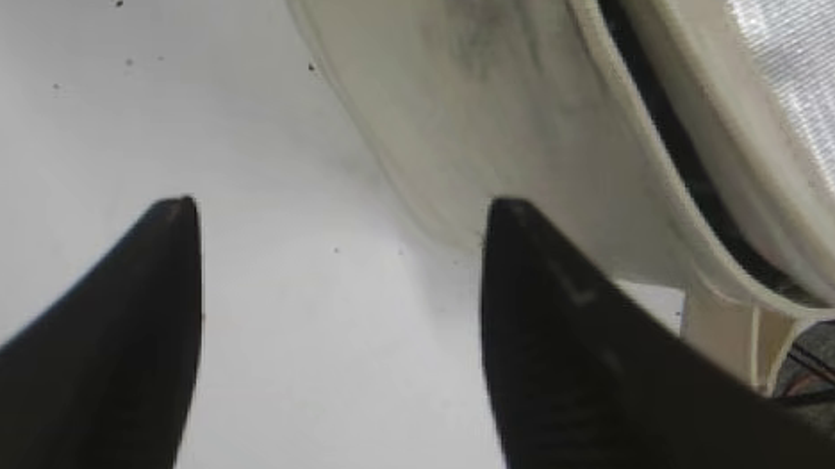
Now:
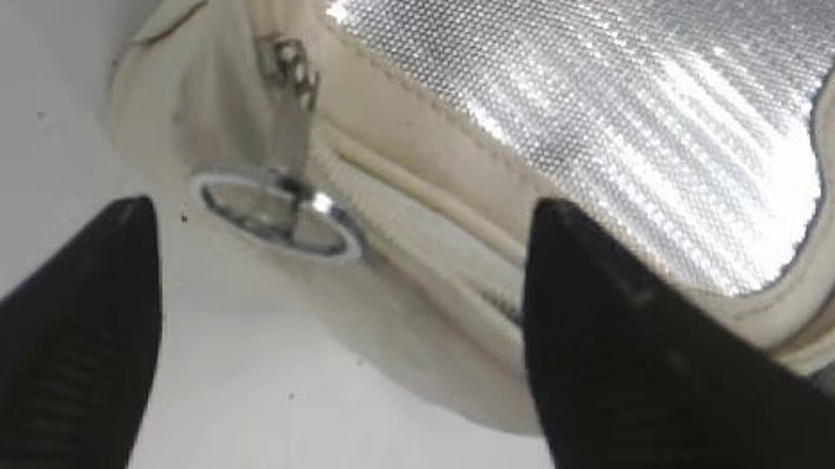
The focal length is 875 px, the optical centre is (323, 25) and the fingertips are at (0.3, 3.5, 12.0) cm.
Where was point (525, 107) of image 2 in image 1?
[769, 18]
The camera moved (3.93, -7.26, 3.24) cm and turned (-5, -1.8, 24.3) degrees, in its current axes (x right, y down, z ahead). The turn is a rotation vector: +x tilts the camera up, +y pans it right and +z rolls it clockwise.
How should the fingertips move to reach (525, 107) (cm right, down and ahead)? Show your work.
Same point in image 1: (769, 18)
Lens distortion: small
Without the rotation = (769, 18) rotated by (5, 1.8, -24.3) degrees = (750, -252)
Parallax in y = -252 - 107 = -359 px
Pixels from centre = -252 - 25 = -277 px
Depth = (focal length * move down - pixels from centre * move ahead) / parallax = (875 * (-7.26) - (-277) * 3.24) / (-359) = (-6352.5 - (-897.48)) / (-359) = -5455.02 / (-359) = 15.2 cm
Right of the camera = (x - centre x) * depth / focal length = (525 - 323) * 15.2 / 875 = 3.5 cm
Down from the camera = (y - centre y) * depth / focal length = (107 - 25) * 15.2 / 875 = 1.4 cm
From the fingertips = (right, down, depth) - fingertips = (3.5, 1.4, 15.2) - (0.3, 3.5, 12.0) = (3.2, -2.1, 3.2) cm
Between the fingers? no
